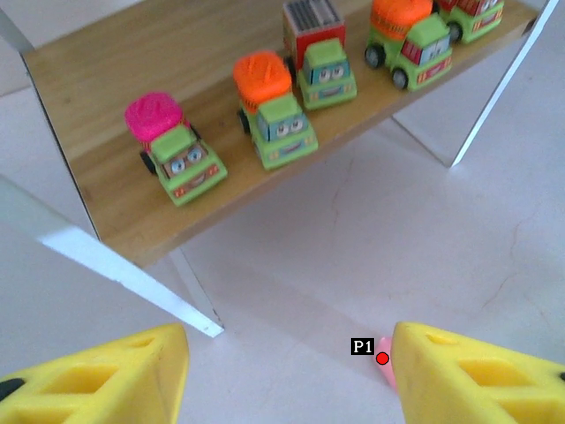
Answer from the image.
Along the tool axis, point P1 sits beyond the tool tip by 119 millimeters.
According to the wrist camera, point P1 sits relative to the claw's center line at 141 millimeters down.
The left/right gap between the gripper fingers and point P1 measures 73 millimeters right.
